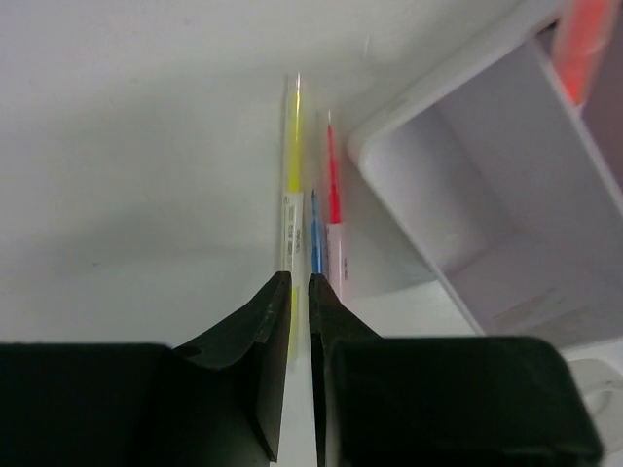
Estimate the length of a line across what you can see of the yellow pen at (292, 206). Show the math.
Actual size ≈ 14.6 cm
Opposite edges: (291, 359), (293, 79)
Apparent size = √((293 - 291)² + (359 - 79)²) = 280 px
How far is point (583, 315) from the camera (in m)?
0.12
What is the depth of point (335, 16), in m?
0.16
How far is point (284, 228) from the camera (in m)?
0.19
